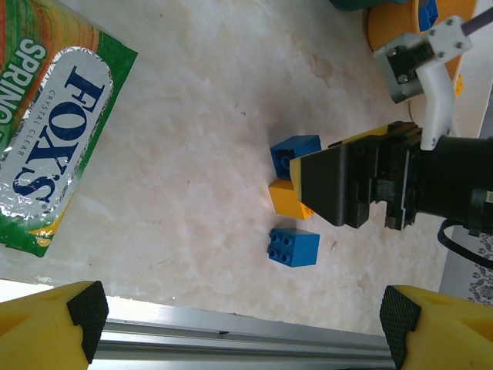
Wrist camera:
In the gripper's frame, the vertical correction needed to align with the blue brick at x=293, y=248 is 106 millimeters down.
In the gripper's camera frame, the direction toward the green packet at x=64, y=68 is up.
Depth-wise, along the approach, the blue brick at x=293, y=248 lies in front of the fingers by 164 millimeters.
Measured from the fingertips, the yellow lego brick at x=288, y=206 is 204 millimeters away.
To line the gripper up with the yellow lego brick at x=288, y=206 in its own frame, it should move 43 millimeters right and 72 millimeters down.
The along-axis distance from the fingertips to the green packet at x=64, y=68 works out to 104 millimeters.
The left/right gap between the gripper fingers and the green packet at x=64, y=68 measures 97 millimeters left.
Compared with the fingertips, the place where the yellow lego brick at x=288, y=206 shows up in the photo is higher.
